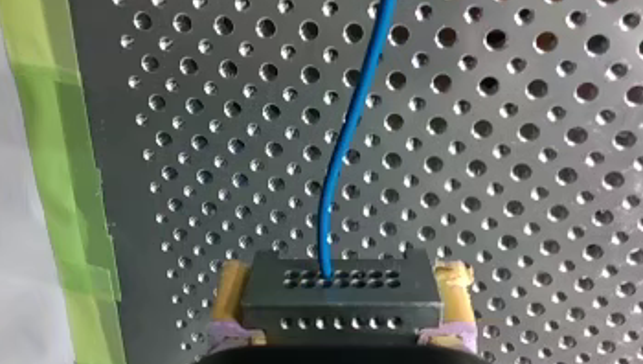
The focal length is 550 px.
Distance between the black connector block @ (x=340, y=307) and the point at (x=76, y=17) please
Around 22.6 centimeters, point to point.
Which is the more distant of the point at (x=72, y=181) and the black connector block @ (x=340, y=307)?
The point at (x=72, y=181) is farther.
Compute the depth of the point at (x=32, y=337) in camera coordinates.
Maybe 39.4 centimeters.
